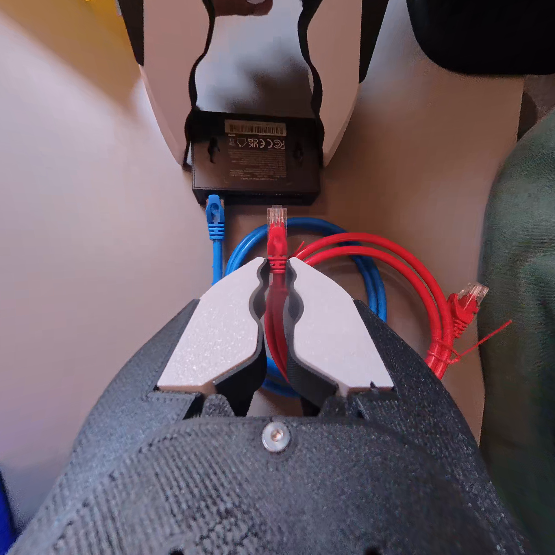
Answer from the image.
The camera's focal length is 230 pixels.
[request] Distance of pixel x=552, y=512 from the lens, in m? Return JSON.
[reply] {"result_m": 0.154}
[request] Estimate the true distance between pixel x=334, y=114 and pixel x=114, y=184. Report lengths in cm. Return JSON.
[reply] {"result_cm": 15.1}
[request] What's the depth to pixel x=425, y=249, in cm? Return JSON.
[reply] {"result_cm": 19.1}
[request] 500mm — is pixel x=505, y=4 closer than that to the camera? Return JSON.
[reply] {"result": true}
